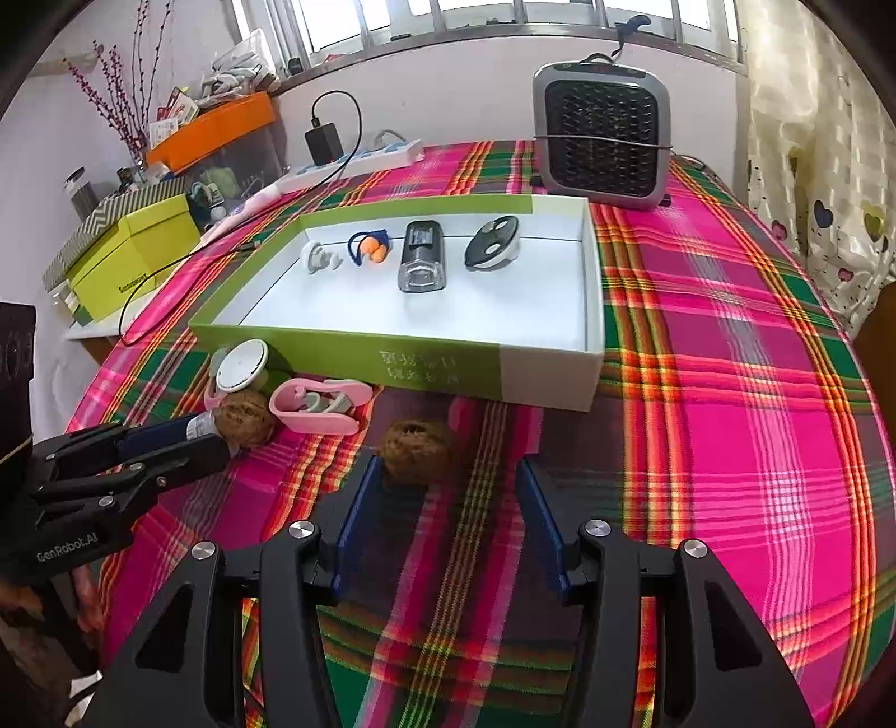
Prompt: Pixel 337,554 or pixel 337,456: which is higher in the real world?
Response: pixel 337,554

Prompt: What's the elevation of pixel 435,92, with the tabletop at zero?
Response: 0.094 metres

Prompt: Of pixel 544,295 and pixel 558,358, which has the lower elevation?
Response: pixel 544,295

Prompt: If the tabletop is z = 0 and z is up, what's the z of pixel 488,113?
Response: 0.041 metres

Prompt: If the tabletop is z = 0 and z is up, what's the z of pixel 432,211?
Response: 0.024 metres

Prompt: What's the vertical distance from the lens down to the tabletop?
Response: 0.125 metres

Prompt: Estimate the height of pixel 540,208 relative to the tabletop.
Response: 0.027 metres

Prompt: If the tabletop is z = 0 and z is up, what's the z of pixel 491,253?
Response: 0.015 metres

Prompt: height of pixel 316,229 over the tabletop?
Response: 0.019 metres

